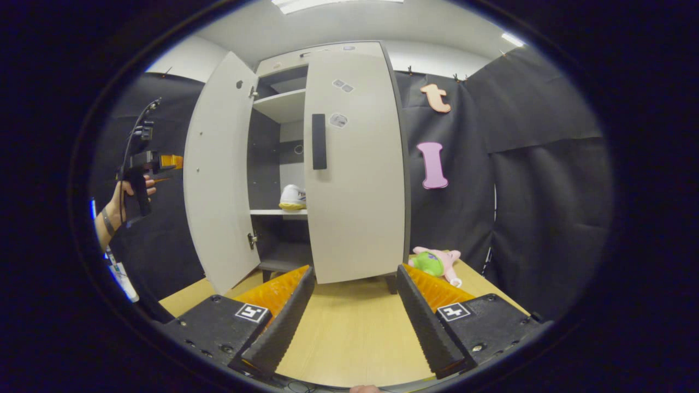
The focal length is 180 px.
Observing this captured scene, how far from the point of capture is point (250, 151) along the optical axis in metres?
0.498

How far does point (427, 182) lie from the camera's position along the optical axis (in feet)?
2.870

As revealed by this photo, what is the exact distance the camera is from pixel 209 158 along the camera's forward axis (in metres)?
0.316

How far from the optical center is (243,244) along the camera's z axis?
1.436 feet

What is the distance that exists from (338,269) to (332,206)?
198 millimetres

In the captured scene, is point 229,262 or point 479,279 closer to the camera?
point 229,262

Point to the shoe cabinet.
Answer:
(284, 60)

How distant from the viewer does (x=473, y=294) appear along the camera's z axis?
432 millimetres

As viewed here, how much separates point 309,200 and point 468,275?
728mm

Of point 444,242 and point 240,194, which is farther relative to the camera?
point 444,242

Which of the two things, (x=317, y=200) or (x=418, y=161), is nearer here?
(x=317, y=200)

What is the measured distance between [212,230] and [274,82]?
0.671 meters

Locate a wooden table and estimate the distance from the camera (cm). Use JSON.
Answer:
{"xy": [349, 327], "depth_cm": 34.3}

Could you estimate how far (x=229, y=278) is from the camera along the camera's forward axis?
33.9 centimetres

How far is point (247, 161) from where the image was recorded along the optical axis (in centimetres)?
48.3

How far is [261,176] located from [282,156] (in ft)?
0.676

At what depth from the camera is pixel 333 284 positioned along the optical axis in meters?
0.566

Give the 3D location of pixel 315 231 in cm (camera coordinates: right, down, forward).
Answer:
(-8.8, 8.7, 42.7)

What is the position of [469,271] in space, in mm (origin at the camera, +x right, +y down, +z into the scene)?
(538, 363, 603)
